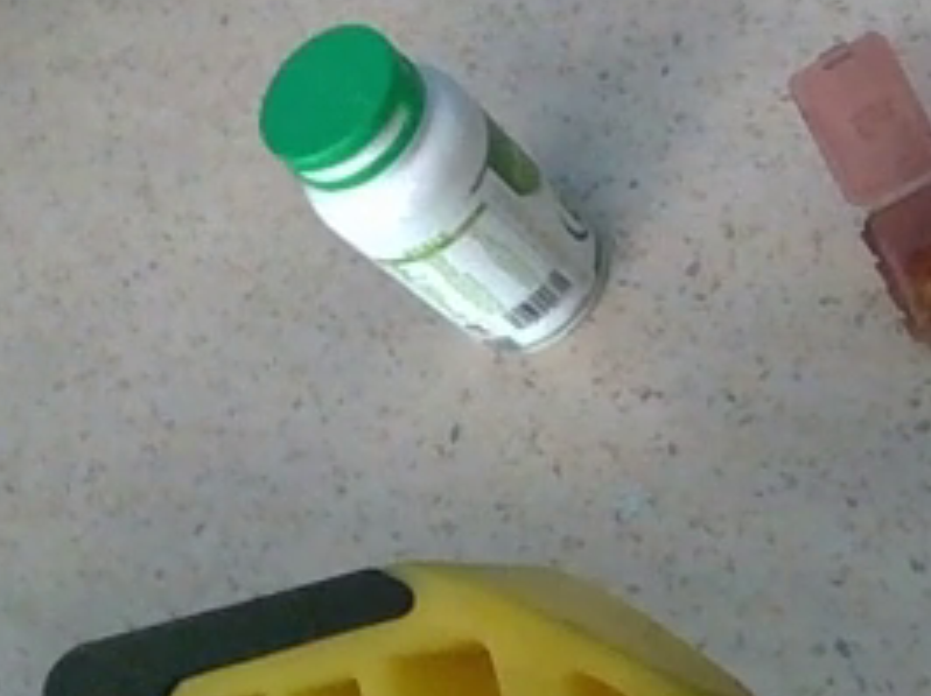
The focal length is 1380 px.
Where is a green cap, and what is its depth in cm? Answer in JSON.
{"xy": [344, 85], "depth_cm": 33.1}
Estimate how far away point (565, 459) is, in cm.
38.5
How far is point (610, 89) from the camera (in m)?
0.441
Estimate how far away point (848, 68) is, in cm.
35.0
